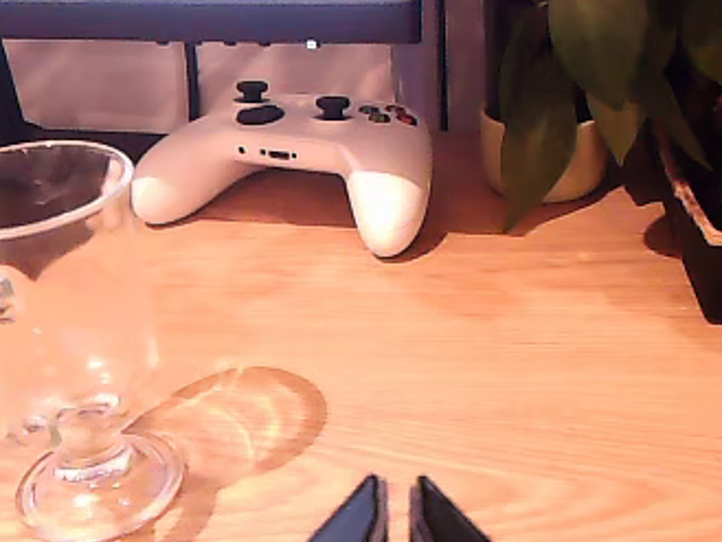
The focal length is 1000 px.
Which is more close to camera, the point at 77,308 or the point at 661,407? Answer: the point at 77,308
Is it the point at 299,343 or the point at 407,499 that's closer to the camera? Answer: the point at 407,499
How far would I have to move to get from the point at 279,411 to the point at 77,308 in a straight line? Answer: 4.5 inches
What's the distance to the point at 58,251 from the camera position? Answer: 10.3 inches
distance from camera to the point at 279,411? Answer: 14.6 inches
